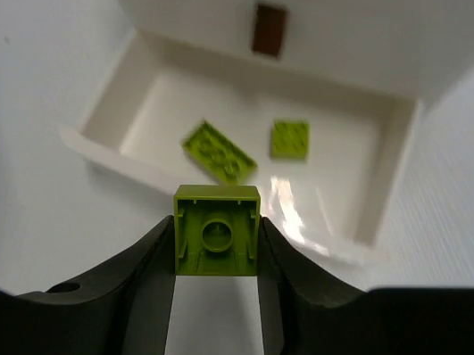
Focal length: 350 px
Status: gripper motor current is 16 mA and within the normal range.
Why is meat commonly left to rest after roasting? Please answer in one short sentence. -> Resting helps the meat retain its juices when it is carved.
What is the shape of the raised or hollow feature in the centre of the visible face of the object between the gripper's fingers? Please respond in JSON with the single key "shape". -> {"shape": "circle"}
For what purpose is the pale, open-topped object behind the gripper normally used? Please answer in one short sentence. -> It is normally used for holding or storing items.
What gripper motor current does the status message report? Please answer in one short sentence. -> The reported gripper motor current is 16 mA.
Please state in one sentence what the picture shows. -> A black gripper holds a green toy brick in front of a pale, open container that has two more green bricks inside it.
